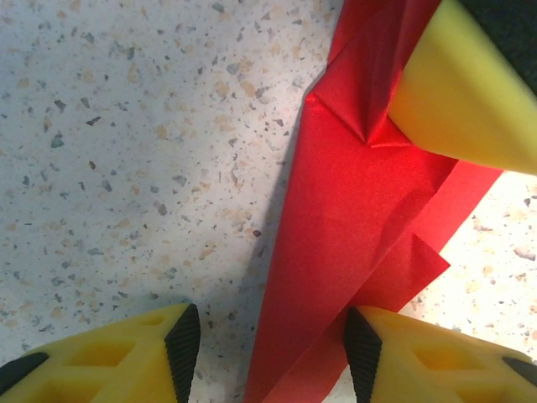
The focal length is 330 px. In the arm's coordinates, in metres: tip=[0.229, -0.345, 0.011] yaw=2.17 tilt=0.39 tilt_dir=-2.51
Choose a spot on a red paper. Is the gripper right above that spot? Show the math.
Red paper: pixel (373, 207)
Going straight down, the gripper lands at: (272, 321)
Error right in the picture ≈ 0.025 m
Error up in the picture ≈ 0.034 m
Picture right, in the arm's axes = (cos(yaw), sin(yaw)) = (cos(2.17), sin(2.17)) = (-0.564, 0.826)
Picture up, in the arm's axes = (-sin(yaw), cos(yaw)) = (-0.826, -0.564)
Move = error right × picture right + error up × picture up = 0.025 × (-0.564, 0.826) + 0.034 × (-0.826, -0.564) = (-0.042, 0.001) m
Goal = tip + move = (0.229, -0.345) + (-0.042, 0.001) = (0.187, -0.344) m
Distance to move = √((-0.042)² + 0.001²) = 0.042 m
Lined up (within 0.02 m)? 0.042 ≥ 0.02, so no
